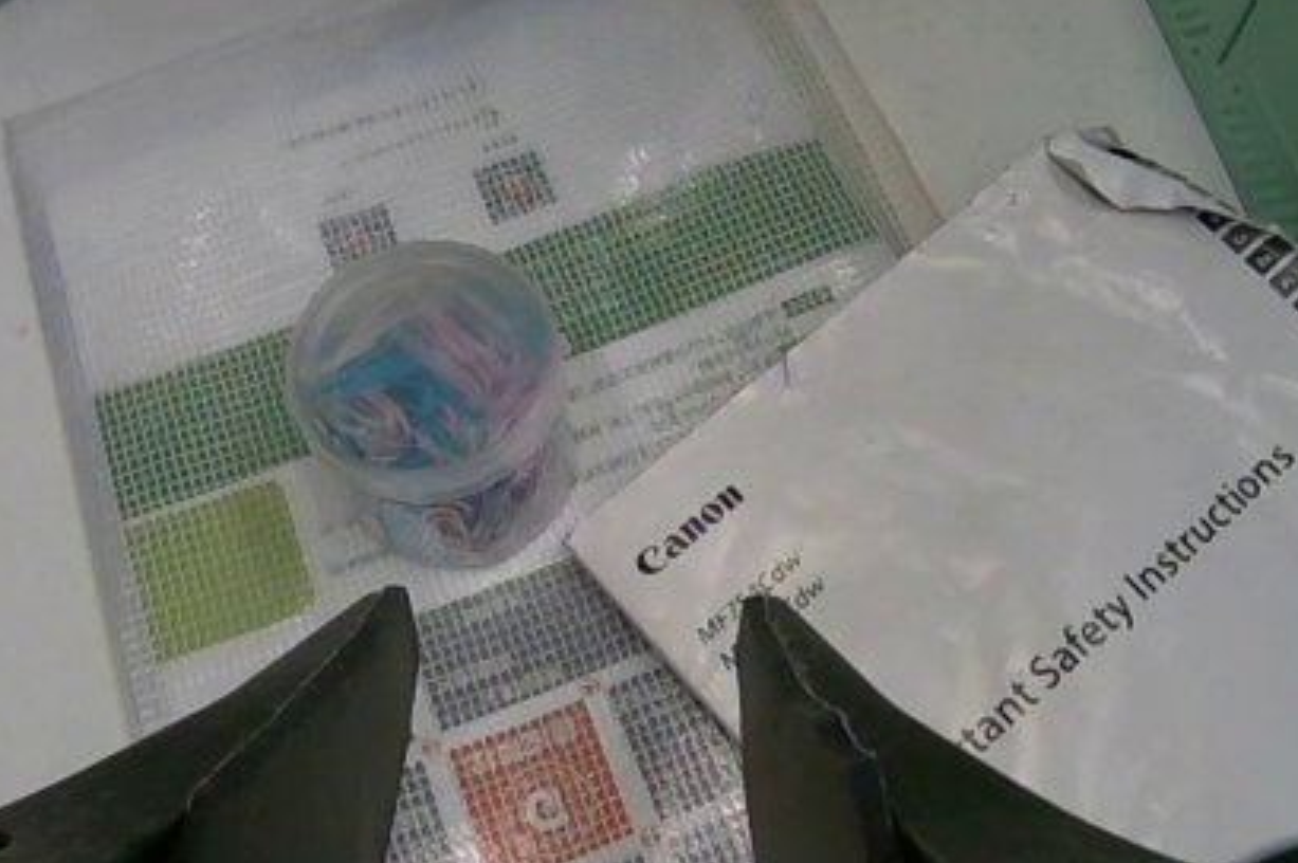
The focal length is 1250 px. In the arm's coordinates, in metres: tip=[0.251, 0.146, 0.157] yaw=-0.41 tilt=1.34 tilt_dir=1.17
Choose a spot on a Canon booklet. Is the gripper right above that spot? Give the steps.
Canon booklet: pixel (1102, 537)
Where the gripper would land: (612, 839)
Error right in the picture ≈ 0.111 m
Error up in the picture ≈ 0.065 m
Picture right, in the arm's axes = (cos(yaw), sin(yaw)) = (cos(-0.41), sin(-0.41)) = (0.917, -0.399)
Picture up, in the arm's axes = (-sin(yaw), cos(yaw)) = (0.399, 0.917)
Move = error right × picture right + error up × picture up = 0.111 × (0.917, -0.399) + 0.065 × (0.399, 0.917) = (0.128, 0.015) m
New position = tip + move = (0.251, 0.146) + (0.128, 0.015) = (0.379, 0.161) m
Distance to move = √(0.128² + 0.015²) = 0.129 m
Lined up (within 0.02 m)? 0.129 ≥ 0.02, so no
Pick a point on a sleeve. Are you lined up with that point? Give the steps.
Sleeve: pixel (249, 569)
Where the gripper would land: (612, 839)
Error right in the picture ≈ -0.090 m
Error up in the picture ≈ 0.064 m
Picture right, in the arm's axes = (cos(yaw), sin(yaw)) = (cos(-0.41), sin(-0.41)) = (0.917, -0.399)
Picture up, in the arm's axes = (-sin(yaw), cos(yaw)) = (0.399, 0.917)
Move = error right × picture right + error up × picture up = -0.090 × (0.917, -0.399) + 0.064 × (0.399, 0.917) = (-0.057, 0.095) m
New position = tip + move = (0.251, 0.146) + (-0.057, 0.095) = (0.194, 0.241) m
Distance to move = √((-0.057)² + 0.095²) = 0.111 m
Lined up (within 0.02 m)? 0.111 ≥ 0.02, so no
